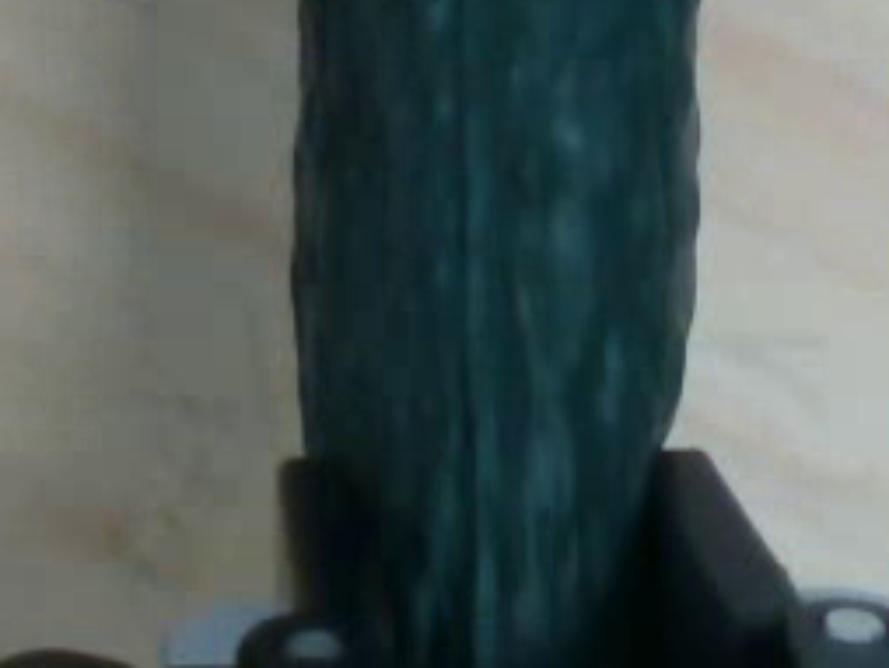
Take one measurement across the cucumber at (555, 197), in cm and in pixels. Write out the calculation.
Physical span ≈ 3.5 cm
Edges: (295, 197), (698, 197)
Span in pixels = 698 - 295 = 403 px
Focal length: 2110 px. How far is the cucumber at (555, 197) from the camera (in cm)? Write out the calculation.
Depth = focal length * physical span / span in pixels = 2110 * 3.5 / 403 = 18.3 cm
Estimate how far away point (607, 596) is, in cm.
17.9
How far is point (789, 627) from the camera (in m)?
0.150
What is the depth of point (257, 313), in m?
0.269
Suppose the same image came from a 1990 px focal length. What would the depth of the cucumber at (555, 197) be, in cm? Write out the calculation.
Depth = focal length * physical span / span in pixels = 1990 * 3.5 / 403 = 17.3 cm
